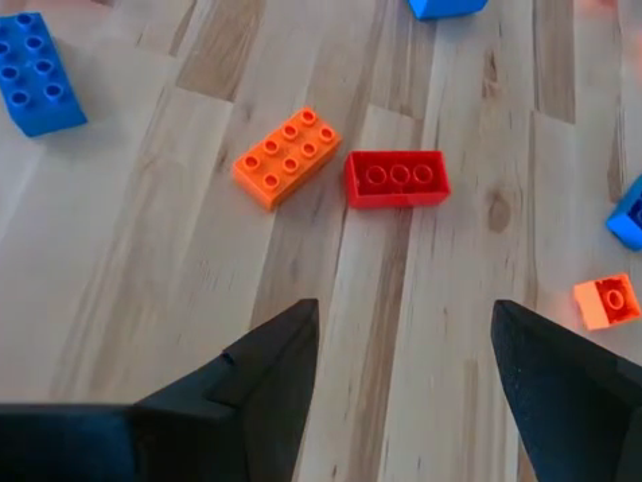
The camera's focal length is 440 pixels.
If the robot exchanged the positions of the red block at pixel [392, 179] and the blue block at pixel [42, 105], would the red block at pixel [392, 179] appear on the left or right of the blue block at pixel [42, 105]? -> left
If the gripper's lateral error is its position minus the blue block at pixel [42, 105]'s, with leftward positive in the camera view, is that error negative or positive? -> negative
